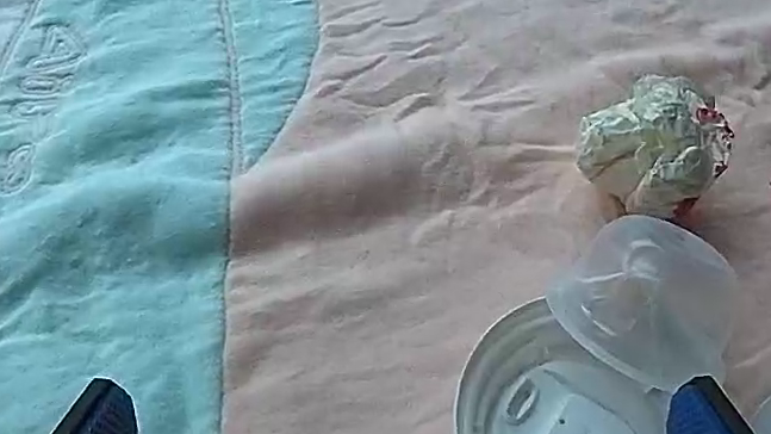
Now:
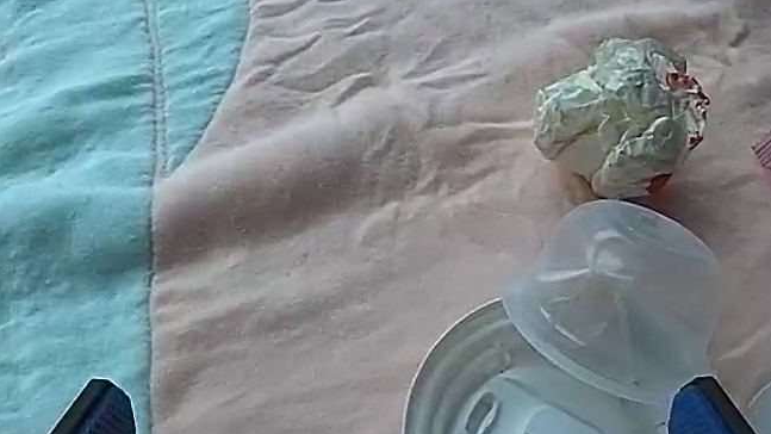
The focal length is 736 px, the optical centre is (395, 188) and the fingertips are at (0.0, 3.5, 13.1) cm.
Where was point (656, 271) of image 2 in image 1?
[682, 278]
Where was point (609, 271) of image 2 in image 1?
[642, 274]
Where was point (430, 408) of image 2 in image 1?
[478, 390]
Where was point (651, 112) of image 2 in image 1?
[682, 141]
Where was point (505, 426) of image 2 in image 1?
[542, 411]
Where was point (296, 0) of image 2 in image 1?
[362, 23]
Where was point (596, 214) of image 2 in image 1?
[631, 227]
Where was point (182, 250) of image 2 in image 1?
[257, 240]
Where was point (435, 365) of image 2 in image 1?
[483, 353]
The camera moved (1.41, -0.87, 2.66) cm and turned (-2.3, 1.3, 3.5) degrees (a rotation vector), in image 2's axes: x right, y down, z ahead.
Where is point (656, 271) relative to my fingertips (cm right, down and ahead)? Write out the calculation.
Same point in image 1: (682, 278)
Lens distortion: noticeable, but triangulation still works here
Without the rotation = (682, 278) rotated by (2.3, -1.3, -3.5) degrees = (666, 231)
Shift in y = 231 - 271 = -40 px
Pixels from centre = 231 - 188 = 43 px
Depth = (focal length × move down - pixels from centre × move ahead) / shift = (736 × (-0.87) - 43 × 2.66) / (-40) = (-640.32 - 114.38) / (-40) = -754.7 / (-40) = 18.9 cm
Right of the camera ≈ 7.0 cm
Down from the camera ≈ 2.2 cm
From the fingertips = (right, down, depth) - fingertips = (7.0, 2.2, 18.9) - (0.0, 3.5, 13.1) = (7.0, -1.3, 5.8) cm
Between the fingers? no
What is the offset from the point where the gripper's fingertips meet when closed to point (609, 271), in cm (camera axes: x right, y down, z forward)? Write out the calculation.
Same point in image 1: (642, 274)
Lens distortion: small
Without the rotation = (642, 274) rotated by (2.3, -1.3, -3.5) degrees = (627, 229)
Shift in y = 229 - 271 = -42 px
Pixels from centre = 229 - 188 = 41 px
Depth = (focal length × move down - pixels from centre × move ahead) / shift = (736 × (-0.87) - 41 × 2.66) / (-42) = (-640.32 - 109.06) / (-42) = -749.38 / (-42) = 17.8 cm
Right of the camera ≈ 5.3 cm
Down from the camera ≈ 2.1 cm
From the fingertips = (right, down, depth) - fingertips = (5.3, 2.1, 17.8) - (0.0, 3.5, 13.1) = (5.3, -1.4, 4.7) cm
Between the fingers? no
